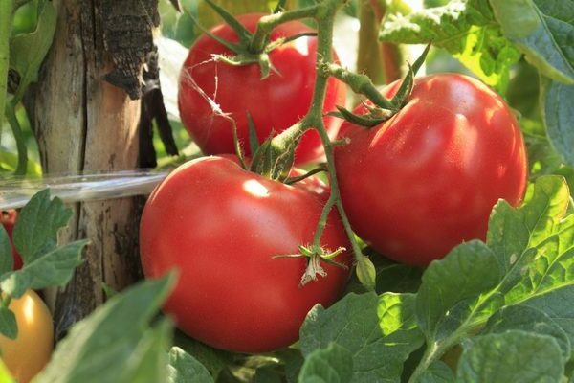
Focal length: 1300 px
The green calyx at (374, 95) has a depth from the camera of 49.4 cm.
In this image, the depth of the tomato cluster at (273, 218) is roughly 47.5 cm.
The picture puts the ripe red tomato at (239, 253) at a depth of 47.0 cm.
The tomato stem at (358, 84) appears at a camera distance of 49.0 cm.
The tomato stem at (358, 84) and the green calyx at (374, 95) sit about 0.8 cm from each other.
